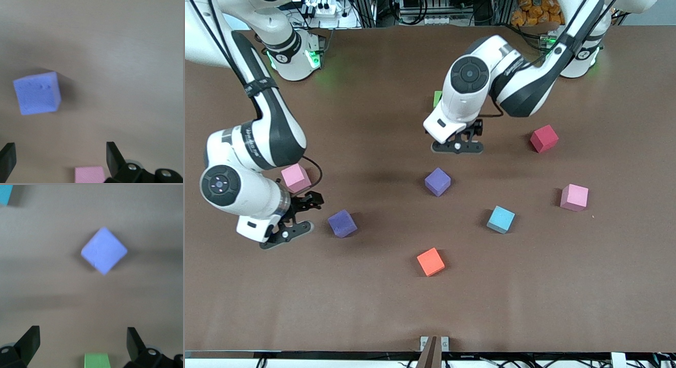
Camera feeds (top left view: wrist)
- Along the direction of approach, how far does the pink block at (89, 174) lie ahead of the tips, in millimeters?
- 138 mm
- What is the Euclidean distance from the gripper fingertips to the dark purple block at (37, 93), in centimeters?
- 10.0 cm
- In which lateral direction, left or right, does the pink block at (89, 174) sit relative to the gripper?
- Right
